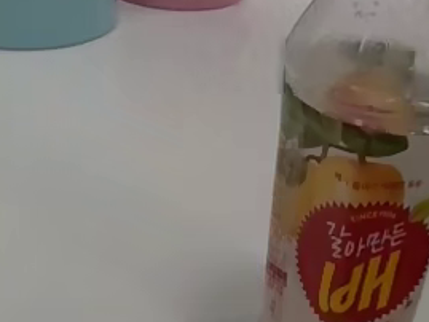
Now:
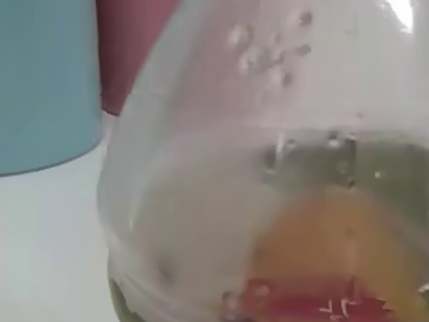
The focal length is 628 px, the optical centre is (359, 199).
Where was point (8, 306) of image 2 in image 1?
[79, 149]
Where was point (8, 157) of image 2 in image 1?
[47, 35]
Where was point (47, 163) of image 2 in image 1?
[77, 41]
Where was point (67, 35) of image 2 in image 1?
out of view
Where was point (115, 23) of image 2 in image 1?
out of view
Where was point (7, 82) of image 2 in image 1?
out of view
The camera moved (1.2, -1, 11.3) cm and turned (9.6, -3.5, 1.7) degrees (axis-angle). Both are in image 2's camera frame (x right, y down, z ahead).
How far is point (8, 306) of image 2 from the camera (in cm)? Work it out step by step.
Same point in image 1: (79, 149)
Lens distortion: small
Corrected for the turn = (79, 149) rotated by (-9.6, 3.5, -1.7) degrees = (124, 262)
Disparity in x = 124 − 8 = 116 px
Pixels from centre = 124 − 359 = -235 px
Depth = (focal length × move right − pixels from centre × move ahead) ÷ disparity = (628 × 1.2 − (-235) × 11.3) ÷ 116 = (753.6 − (-2655.5)) ÷ 116 = 3409.1 ÷ 116 = 29.4 cm
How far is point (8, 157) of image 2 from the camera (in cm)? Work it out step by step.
Same point in image 1: (47, 35)
Lens distortion: small
Corrected for the turn = (47, 35) rotated by (-9.6, 3.5, -1.7) degrees = (98, 155)
Disparity in x = 98 − 8 = 90 px
Pixels from centre = 98 − 359 = -261 px
Depth = (focal length × move right − pixels from centre × move ahead) ÷ disparity = (628 × 1.2 − (-261) × 11.3) ÷ 90 = (753.6 − (-2949.3)) ÷ 90 = 3702.9 ÷ 90 = 41.1 cm
